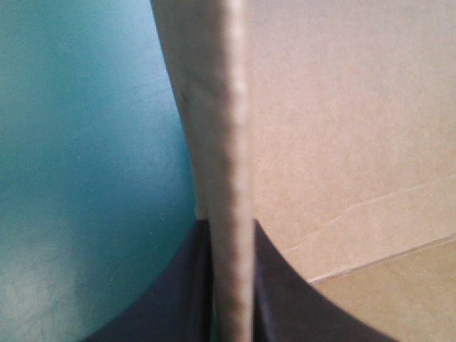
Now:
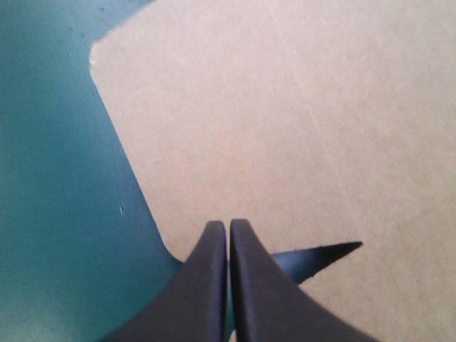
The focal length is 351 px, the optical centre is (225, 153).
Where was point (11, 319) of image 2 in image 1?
out of view
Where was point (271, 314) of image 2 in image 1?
on the gripper
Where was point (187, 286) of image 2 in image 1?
on the gripper
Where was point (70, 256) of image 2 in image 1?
out of view
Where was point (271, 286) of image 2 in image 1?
on the gripper
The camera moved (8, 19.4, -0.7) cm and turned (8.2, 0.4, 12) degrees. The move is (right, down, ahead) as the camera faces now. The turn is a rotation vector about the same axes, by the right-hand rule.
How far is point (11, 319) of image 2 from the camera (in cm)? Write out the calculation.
In image 1: out of view, so can't triangulate
Depth by eye: about 21.1 cm
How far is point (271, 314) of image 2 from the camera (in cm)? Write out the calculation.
In image 1: it moves with the camera, so can't triangulate
Depth by eye: about 6.6 cm
